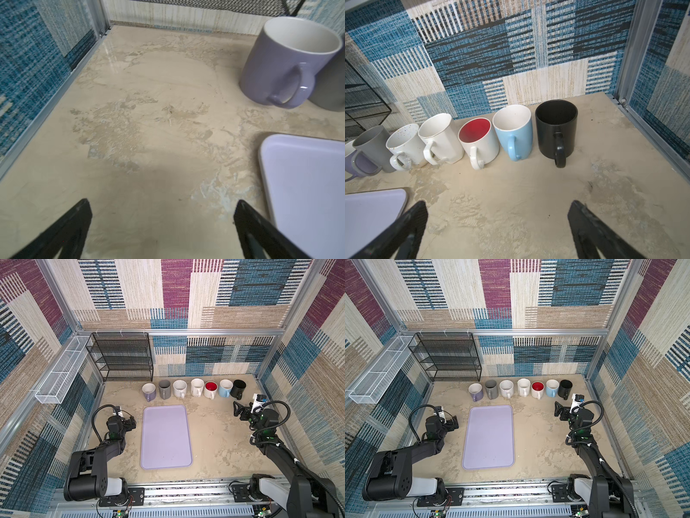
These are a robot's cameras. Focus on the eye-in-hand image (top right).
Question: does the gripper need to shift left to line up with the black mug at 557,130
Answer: No

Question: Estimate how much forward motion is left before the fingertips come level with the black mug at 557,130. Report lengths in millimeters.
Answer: 174 millimeters

